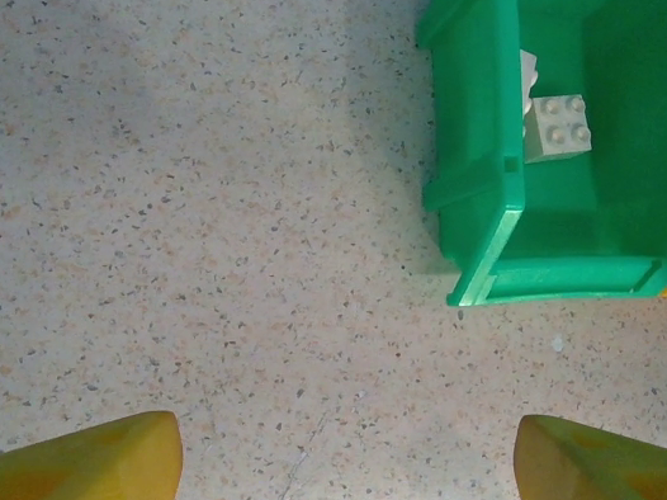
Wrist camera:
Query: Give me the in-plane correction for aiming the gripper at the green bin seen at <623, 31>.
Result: Right by 15.0 cm, up by 6.3 cm.
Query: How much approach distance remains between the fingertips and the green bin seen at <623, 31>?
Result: 23.2 cm.
